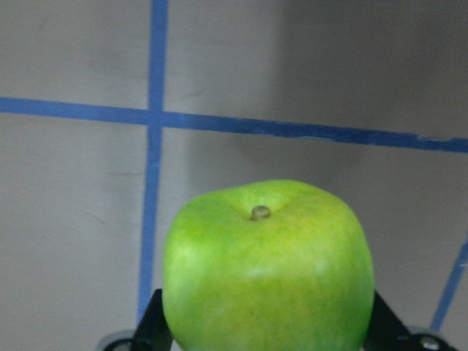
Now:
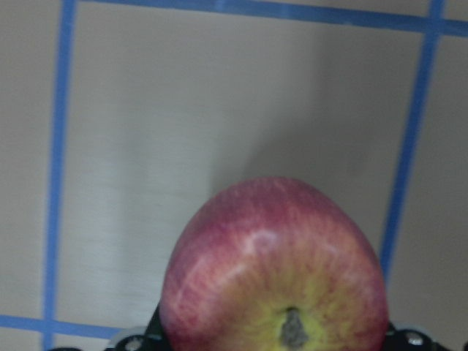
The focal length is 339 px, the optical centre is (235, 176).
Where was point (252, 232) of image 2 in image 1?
moved
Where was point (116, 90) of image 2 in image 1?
out of view
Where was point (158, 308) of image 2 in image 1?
on the gripper
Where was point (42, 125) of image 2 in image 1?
out of view
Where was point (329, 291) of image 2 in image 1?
moved
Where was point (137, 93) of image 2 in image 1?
out of view
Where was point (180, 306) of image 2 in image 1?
moved
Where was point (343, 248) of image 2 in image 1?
moved
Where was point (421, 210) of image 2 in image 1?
out of view
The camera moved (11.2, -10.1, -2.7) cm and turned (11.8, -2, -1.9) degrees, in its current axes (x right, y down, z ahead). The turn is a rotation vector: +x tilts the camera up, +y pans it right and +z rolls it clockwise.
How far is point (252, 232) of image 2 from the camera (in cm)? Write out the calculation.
In image 1: it moved, so can't triangulate
Depth ≈ 11.2 cm
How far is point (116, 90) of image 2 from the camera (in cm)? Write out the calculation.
In image 1: out of view, so can't triangulate
Depth ≈ 22.6 cm
